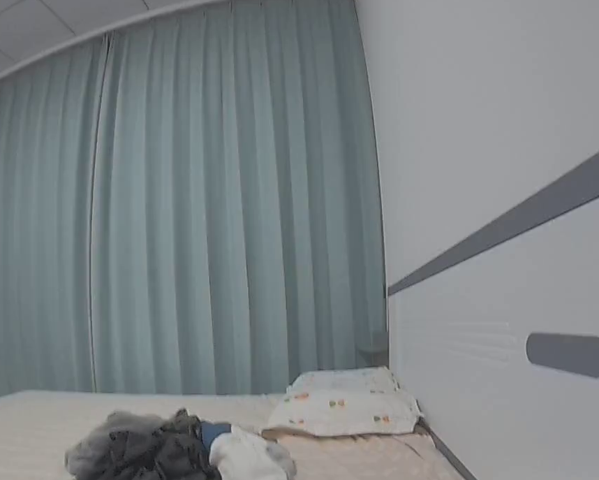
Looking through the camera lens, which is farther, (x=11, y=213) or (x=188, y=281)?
(x=11, y=213)

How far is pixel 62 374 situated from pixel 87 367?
0.213 m

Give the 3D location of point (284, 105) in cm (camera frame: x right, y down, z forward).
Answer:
(-7.8, -78.5, 214.5)

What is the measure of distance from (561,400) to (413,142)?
912 millimetres

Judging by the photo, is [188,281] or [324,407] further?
[188,281]

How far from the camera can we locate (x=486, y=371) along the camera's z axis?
21.17 inches

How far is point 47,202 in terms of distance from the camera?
7.055ft

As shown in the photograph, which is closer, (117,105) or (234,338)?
(234,338)

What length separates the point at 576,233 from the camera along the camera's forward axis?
1.098 ft

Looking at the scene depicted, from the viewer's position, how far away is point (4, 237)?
214.7cm

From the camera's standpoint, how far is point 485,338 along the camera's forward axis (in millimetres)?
557

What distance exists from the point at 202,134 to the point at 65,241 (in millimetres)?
1078

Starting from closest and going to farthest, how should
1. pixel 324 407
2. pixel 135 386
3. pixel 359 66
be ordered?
pixel 324 407 → pixel 135 386 → pixel 359 66

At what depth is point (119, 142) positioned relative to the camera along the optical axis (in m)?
2.185

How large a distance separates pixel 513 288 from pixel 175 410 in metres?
1.211

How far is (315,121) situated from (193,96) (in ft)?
2.515

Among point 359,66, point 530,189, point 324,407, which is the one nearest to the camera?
point 530,189

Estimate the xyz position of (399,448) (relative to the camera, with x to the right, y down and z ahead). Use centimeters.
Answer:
(24.8, 47.1, 73.9)

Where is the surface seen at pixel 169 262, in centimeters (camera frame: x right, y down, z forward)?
(-72.6, 10.3, 197.1)

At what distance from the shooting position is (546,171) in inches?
15.46

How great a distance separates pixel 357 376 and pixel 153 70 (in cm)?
225.5

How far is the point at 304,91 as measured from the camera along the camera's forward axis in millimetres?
2155

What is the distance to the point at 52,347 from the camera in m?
1.919
